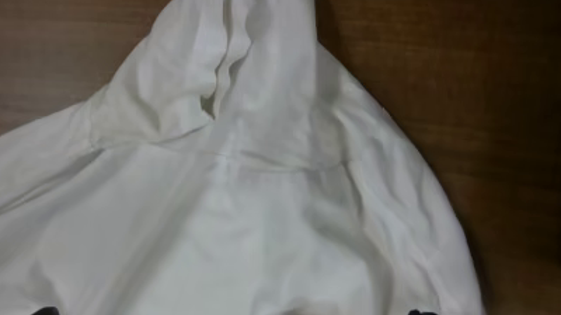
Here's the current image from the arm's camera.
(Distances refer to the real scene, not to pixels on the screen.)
Any idea how far the spot at 348,276 is from the spot at 86,66?
Answer:
approximately 8.4 inches
How distant is the spot at 379,241 from the spot at 180,303?
Answer:
approximately 5.0 inches
The spot at 6,56 is less than 5 inches from camera, true? Write 1 for yes and 0 for no.
Answer:
0
I'd like to know the distance between the spot at 39,112 and the spot at 226,234.
Answer:
approximately 6.0 inches
Where along the depth axis is the spot at 86,66, counting from the camera?
Answer:
approximately 11.6 inches
